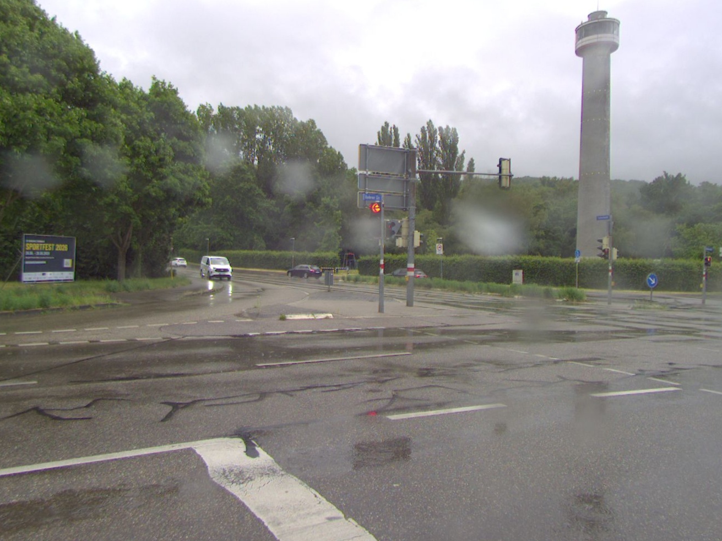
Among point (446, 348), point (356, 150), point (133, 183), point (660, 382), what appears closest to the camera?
point (660, 382)

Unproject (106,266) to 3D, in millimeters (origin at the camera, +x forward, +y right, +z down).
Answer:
(40221, -19674, -296)

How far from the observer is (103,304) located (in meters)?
18.1

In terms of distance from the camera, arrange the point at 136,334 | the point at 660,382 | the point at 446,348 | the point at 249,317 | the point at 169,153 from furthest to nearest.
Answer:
the point at 169,153 > the point at 249,317 > the point at 136,334 > the point at 446,348 > the point at 660,382

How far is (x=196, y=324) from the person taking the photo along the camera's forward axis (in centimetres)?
1250

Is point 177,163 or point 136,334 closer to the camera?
point 136,334

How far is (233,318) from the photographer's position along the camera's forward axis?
13616mm

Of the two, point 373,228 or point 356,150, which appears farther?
point 356,150

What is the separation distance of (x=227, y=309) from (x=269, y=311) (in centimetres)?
177

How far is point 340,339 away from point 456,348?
2324mm

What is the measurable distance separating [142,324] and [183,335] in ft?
5.65

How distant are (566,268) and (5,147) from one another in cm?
4579

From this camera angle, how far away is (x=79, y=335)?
1033cm

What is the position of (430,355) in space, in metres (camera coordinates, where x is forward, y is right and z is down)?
(9.22, 1.15, 1.36)

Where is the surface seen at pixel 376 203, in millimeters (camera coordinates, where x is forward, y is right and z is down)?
(17809, 479, -2117)

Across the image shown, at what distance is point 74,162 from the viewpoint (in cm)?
2207

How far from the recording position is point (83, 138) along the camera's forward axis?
1953 cm

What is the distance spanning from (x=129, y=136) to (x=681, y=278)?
45717 millimetres

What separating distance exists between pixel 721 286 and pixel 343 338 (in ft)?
155

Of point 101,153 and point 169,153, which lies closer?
point 101,153

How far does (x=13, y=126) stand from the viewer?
56.1ft

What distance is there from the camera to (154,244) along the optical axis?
43.5 m

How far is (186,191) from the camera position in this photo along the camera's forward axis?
29741 millimetres
